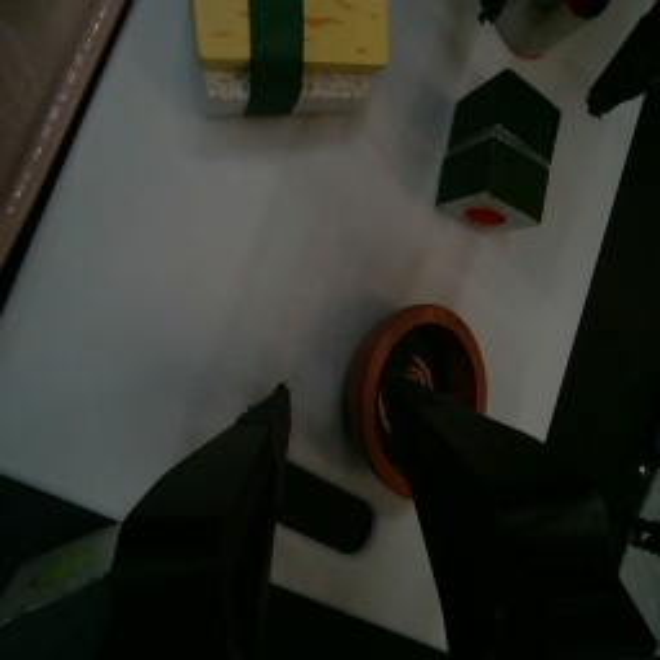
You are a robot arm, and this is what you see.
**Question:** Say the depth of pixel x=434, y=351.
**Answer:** About 211 millimeters.

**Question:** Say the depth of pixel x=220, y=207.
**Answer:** About 181 millimeters.

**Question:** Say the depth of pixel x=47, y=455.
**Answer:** About 163 millimeters.

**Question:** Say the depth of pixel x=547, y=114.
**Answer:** About 201 millimeters.

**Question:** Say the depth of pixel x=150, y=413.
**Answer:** About 176 millimeters.

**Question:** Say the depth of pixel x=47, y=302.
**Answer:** About 161 millimeters.

